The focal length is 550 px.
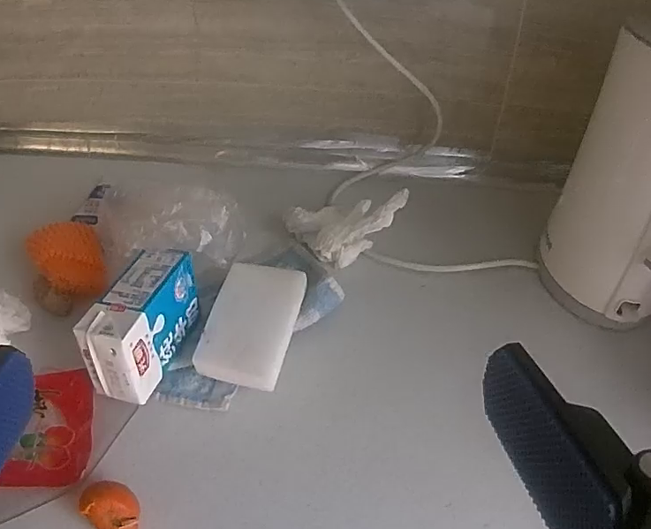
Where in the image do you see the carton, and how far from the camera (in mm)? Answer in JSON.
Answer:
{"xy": [140, 323], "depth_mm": 340}

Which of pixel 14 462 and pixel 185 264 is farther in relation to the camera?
pixel 185 264

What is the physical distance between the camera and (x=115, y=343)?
0.321m

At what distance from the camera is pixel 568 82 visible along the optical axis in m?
0.533

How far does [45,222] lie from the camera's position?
507 mm

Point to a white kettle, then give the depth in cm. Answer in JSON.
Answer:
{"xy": [648, 182], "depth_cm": 36.8}

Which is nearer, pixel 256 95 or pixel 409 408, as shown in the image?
pixel 409 408

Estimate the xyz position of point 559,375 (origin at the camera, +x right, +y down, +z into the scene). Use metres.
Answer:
(0.196, 0.096, 0.421)

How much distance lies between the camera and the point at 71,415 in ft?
1.106

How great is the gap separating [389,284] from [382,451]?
164 mm

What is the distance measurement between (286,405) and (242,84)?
337 mm

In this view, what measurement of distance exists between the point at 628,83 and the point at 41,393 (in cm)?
49.4

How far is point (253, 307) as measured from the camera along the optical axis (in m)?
0.402

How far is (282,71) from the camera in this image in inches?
21.10

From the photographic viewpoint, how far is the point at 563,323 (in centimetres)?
46.3

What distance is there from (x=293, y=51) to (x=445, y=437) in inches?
15.25

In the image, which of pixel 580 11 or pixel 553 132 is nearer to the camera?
pixel 580 11

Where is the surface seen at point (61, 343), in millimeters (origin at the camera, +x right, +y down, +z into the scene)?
(-211, 69, 404)

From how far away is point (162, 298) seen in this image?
0.365 meters
